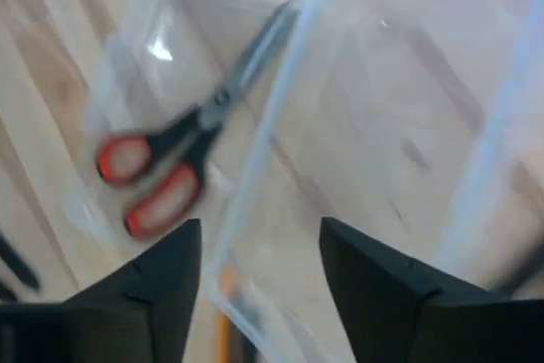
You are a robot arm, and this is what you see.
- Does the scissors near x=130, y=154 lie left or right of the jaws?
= left
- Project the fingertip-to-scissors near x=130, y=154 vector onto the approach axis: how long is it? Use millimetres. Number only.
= 149
